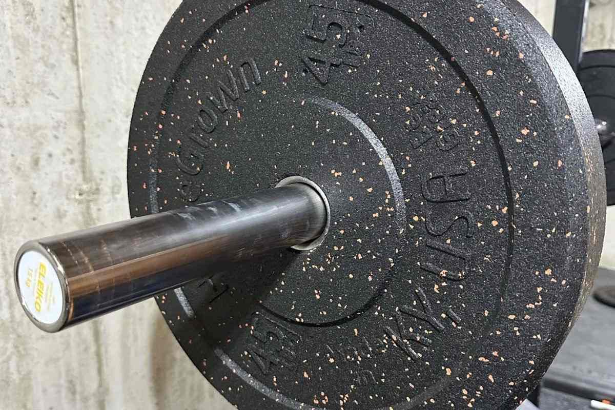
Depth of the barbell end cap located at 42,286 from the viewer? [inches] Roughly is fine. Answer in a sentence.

Seen from the camera, the barbell end cap located at 42,286 lies at a depth of 18 inches.

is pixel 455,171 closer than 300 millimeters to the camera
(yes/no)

No.

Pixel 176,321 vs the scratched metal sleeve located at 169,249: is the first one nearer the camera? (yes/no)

No.

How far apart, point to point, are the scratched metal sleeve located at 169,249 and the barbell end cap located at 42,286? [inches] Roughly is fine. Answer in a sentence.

The straight-line distance between the scratched metal sleeve located at 169,249 and the barbell end cap located at 42,286 is 3 inches.

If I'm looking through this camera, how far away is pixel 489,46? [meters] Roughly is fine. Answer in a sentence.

Pixel 489,46 has a depth from the camera of 0.49 meters.

